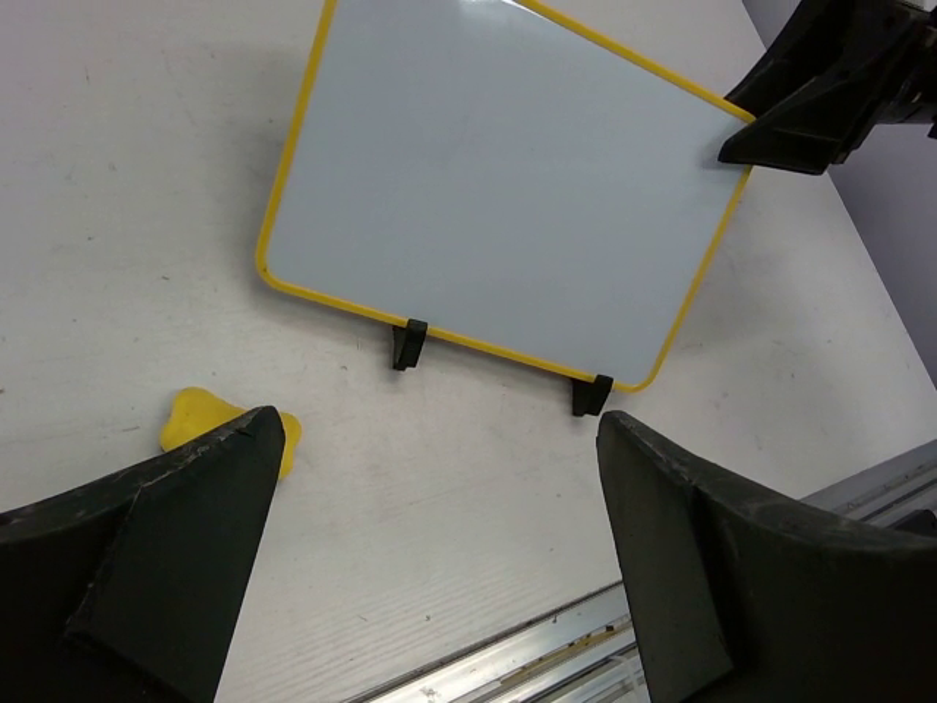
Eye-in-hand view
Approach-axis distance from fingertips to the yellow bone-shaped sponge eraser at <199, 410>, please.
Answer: 9.7 centimetres.
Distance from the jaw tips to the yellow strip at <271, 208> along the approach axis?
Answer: 20.6 centimetres.
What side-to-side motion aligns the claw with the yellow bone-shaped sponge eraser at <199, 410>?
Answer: Left by 14.0 centimetres.
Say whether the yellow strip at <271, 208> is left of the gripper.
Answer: Yep.
